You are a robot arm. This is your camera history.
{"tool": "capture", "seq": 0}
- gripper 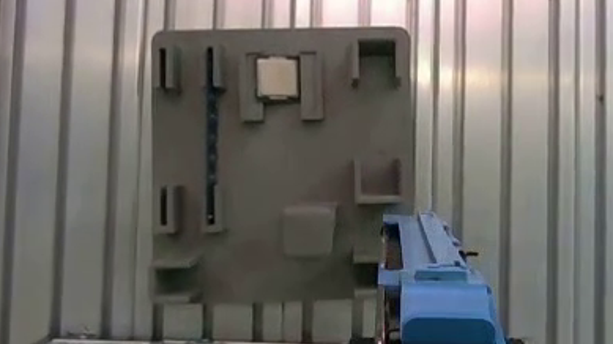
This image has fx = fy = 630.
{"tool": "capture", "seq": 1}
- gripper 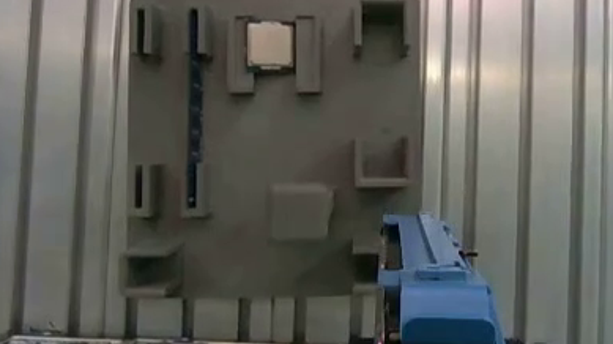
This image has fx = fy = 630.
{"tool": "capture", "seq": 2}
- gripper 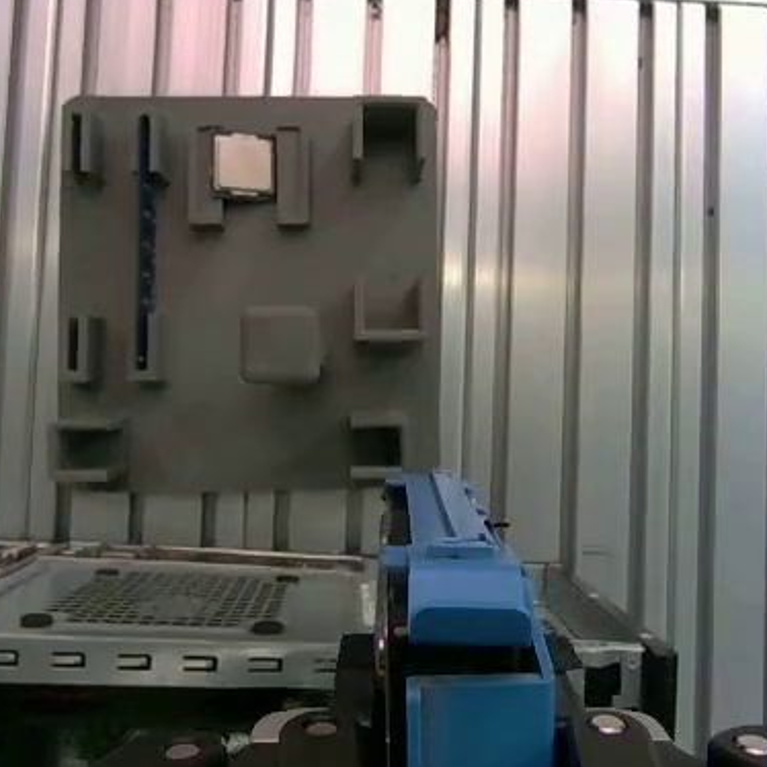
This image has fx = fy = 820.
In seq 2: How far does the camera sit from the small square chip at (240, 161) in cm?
44.0 centimeters
